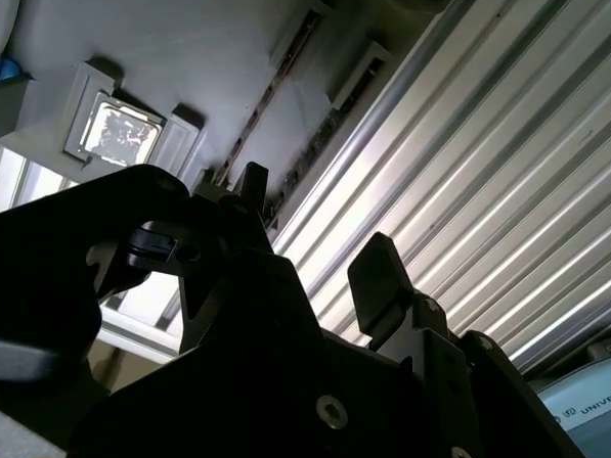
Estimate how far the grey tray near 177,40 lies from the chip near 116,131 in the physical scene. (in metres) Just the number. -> 0.058
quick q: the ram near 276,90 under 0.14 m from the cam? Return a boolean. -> False
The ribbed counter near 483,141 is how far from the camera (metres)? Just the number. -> 0.239
